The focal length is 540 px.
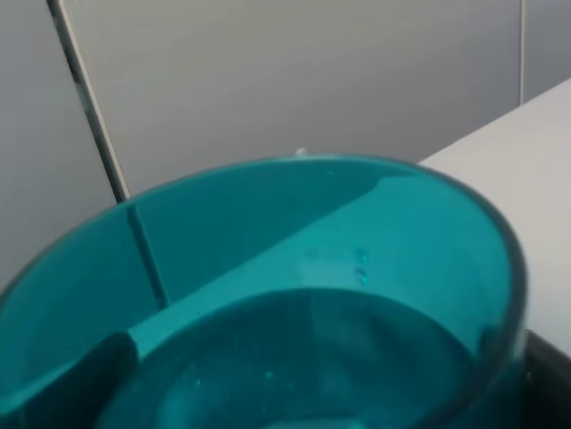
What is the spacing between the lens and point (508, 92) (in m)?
0.611

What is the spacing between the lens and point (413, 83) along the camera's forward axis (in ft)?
1.765

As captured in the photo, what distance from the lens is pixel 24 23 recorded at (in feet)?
1.096

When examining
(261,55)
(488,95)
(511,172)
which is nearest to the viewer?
(511,172)

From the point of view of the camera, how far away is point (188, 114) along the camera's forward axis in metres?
0.416

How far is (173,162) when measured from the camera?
42.1 centimetres

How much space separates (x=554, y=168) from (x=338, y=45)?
9.01 inches

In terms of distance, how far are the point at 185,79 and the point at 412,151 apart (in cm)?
26.5

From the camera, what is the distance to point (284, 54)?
44.6 centimetres

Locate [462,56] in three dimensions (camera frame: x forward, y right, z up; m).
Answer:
(0.556, 0.175, 0.164)

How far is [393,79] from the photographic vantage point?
52.1 centimetres

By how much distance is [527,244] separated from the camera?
239 mm

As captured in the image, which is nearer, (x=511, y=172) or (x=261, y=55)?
(x=511, y=172)

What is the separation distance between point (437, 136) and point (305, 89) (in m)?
0.187

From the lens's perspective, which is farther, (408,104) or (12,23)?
(408,104)

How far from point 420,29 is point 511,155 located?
0.222 m

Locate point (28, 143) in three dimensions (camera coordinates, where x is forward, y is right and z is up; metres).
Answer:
(0.356, -0.170, 0.048)

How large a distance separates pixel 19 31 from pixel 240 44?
15.6cm

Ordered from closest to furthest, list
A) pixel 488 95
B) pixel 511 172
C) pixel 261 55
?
pixel 511 172, pixel 261 55, pixel 488 95

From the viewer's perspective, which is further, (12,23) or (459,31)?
(459,31)

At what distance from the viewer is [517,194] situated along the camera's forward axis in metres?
0.285

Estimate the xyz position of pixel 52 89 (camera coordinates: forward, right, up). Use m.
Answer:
(0.355, -0.155, 0.083)

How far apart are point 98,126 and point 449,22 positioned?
0.343 meters
